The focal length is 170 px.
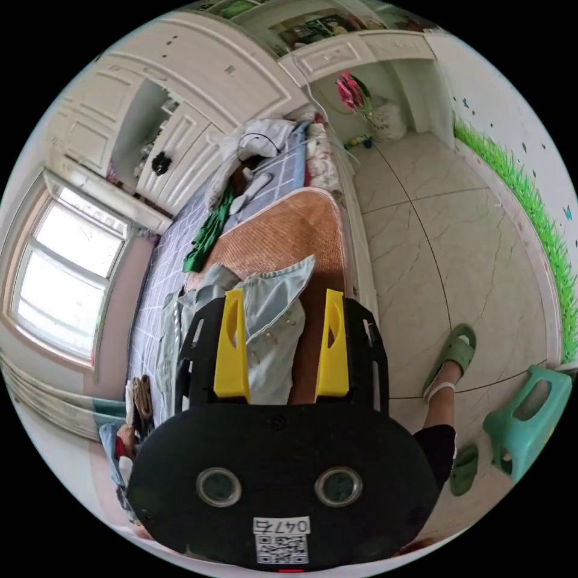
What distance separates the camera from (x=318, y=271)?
1.237 feet

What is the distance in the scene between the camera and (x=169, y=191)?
1429 mm

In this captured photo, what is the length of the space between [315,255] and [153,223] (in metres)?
2.596

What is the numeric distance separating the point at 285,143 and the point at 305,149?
219 mm

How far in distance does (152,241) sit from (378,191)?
324.7 centimetres

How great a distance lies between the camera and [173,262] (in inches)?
50.14

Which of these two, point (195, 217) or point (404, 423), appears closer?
point (404, 423)

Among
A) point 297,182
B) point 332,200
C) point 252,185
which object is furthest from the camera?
point 252,185

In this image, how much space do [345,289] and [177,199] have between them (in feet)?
7.186

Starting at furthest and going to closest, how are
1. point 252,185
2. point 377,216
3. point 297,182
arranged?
1. point 377,216
2. point 252,185
3. point 297,182

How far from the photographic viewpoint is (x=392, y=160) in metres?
1.158

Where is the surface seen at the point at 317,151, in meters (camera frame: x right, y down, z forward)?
(0.126, -0.650, 0.607)

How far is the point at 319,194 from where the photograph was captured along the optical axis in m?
0.458

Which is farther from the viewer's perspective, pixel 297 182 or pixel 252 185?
pixel 252 185

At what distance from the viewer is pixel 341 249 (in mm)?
364

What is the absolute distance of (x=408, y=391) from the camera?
68.3cm

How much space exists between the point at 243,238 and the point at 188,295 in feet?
1.359

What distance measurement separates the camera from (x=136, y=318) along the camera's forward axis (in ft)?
6.052

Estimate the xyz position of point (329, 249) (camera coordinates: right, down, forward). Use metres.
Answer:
(0.092, -0.105, 0.382)

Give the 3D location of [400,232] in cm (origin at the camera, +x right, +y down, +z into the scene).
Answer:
(75.4, -42.9, 98.0)

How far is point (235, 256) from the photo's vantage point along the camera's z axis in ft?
2.029

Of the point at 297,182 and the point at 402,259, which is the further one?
the point at 402,259

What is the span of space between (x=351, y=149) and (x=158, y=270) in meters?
2.692
